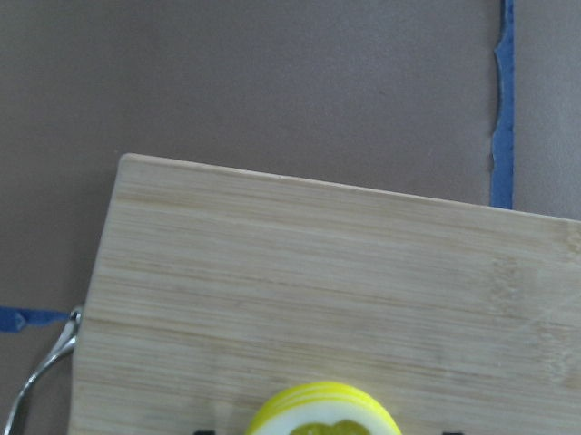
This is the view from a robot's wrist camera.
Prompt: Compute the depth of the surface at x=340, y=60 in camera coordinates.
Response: 7.7 inches

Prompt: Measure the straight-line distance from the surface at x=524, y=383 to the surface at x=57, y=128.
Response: 8.6 inches

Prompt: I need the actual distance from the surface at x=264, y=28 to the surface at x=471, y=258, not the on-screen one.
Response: 5.4 inches

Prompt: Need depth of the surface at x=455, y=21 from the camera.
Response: 7.9 inches

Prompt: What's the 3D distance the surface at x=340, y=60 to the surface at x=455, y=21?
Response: 2.3 inches

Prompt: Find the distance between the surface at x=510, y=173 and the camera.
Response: 7.4 inches

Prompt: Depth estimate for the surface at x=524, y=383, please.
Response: 6.1 inches

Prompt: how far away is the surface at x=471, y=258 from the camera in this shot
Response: 6.4 inches

